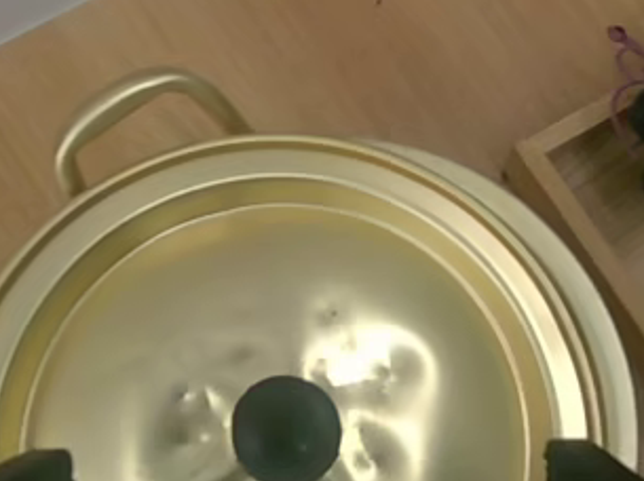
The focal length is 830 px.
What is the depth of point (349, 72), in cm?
32.3
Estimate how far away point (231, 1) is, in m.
0.329
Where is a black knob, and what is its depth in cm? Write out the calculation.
Position in the image: (286, 418)
Endpoints: (233, 431), (341, 431)
Apparent size = 341 - 233 = 108 px
Real size ≈ 2.5 cm
Distance from the camera = focal length * real size / apparent size = 830 * 2.5 / 108 = 19.2 cm
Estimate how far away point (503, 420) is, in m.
0.224
